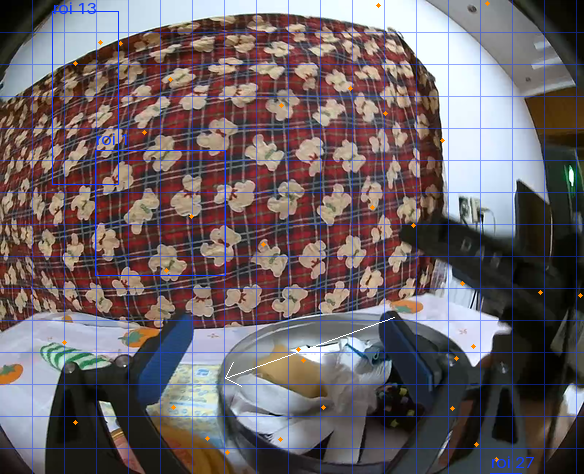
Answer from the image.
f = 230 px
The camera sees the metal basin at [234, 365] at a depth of 229 millimetres.
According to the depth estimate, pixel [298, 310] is 478 millimetres from the camera.
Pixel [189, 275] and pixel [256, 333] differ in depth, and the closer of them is pixel [256, 333].
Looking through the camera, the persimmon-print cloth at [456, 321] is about 361 millimetres away.
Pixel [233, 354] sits 233 millimetres from the camera.
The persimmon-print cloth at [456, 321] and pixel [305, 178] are 447 millimetres apart.
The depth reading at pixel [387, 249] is 516 millimetres.
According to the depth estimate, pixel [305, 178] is 415 millimetres from the camera.
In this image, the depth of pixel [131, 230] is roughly 351 millimetres.
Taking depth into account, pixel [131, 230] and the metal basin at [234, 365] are 314 millimetres apart.
